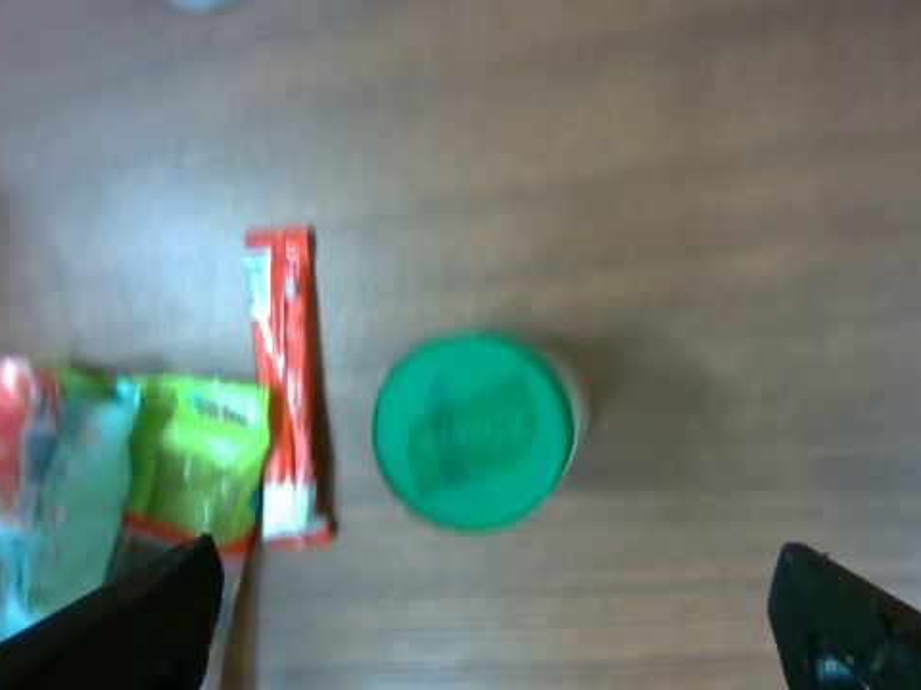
> If the only one of the green lid at pixel (472, 414) and the red-orange packet at pixel (294, 524) left unmoved is the one nearest the lens, is the green lid at pixel (472, 414) left unmoved?
A. yes
B. no
A
> In a left-right mirrored copy of the photo, which side of the green lid at pixel (472, 414) is the red-orange packet at pixel (294, 524) on, left or right?
A. right
B. left
A
> Once the picture is rotated 180 degrees, which would have the smaller top-origin y pixel value, the green lid at pixel (472, 414) or the red-orange packet at pixel (294, 524)?
A. the red-orange packet
B. the green lid
A
